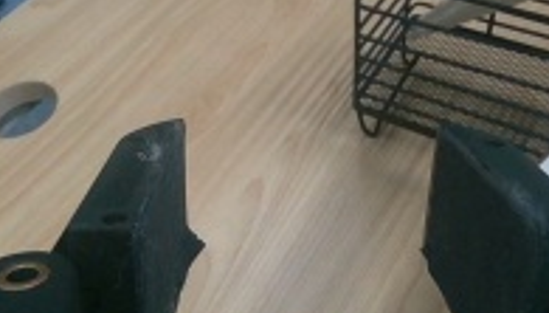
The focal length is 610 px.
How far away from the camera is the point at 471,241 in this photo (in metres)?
0.09

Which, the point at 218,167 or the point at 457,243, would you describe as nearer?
the point at 457,243

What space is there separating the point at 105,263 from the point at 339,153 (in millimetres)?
277

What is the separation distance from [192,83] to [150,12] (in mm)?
85

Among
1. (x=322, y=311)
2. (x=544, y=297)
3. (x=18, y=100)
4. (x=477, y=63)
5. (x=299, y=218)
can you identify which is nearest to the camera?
(x=544, y=297)

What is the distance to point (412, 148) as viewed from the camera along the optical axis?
0.33 meters

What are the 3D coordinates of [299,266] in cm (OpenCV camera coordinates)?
(1.2, 5.2, 29.4)

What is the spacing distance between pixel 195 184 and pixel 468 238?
254 mm

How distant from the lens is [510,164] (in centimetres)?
8.3

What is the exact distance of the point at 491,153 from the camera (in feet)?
0.28

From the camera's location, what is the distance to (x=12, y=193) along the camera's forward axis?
0.34 metres

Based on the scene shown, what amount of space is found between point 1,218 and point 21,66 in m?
0.13

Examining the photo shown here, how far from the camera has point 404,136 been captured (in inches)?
13.35

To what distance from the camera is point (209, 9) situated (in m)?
0.43

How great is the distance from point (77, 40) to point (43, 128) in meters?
0.08

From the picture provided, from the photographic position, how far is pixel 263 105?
364 mm

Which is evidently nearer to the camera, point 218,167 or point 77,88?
point 218,167

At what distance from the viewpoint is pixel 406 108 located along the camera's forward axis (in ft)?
1.12

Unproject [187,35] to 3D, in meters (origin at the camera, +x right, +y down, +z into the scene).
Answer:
(-0.059, -0.082, 0.413)

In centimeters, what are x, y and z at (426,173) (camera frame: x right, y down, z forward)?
(7.9, 0.9, 32.3)

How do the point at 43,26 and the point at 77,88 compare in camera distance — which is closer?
the point at 77,88

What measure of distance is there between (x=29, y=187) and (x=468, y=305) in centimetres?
30.2

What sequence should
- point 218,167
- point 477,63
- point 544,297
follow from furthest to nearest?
1. point 477,63
2. point 218,167
3. point 544,297
